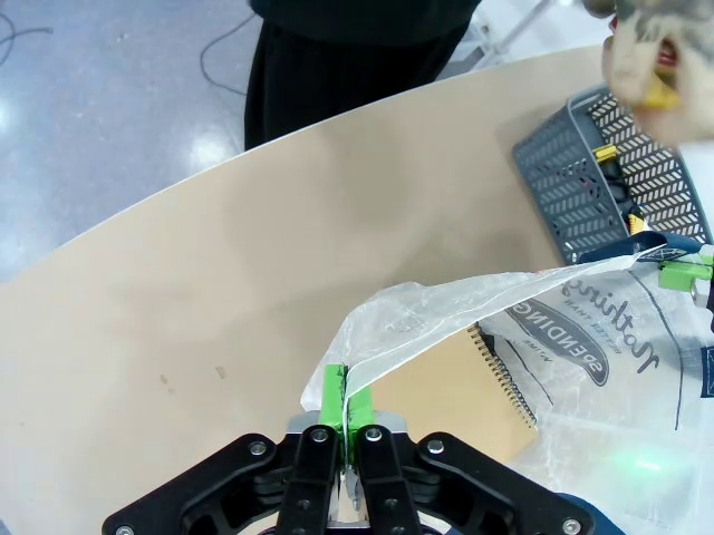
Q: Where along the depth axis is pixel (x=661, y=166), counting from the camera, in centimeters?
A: About 38.5 cm
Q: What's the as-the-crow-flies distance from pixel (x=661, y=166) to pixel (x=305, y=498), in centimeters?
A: About 53.7 cm
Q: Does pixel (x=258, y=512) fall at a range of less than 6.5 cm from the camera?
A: No
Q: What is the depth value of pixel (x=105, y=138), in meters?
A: About 0.708 m
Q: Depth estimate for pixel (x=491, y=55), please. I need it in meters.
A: About 1.356 m
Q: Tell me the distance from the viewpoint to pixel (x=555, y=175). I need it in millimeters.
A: About 390 mm
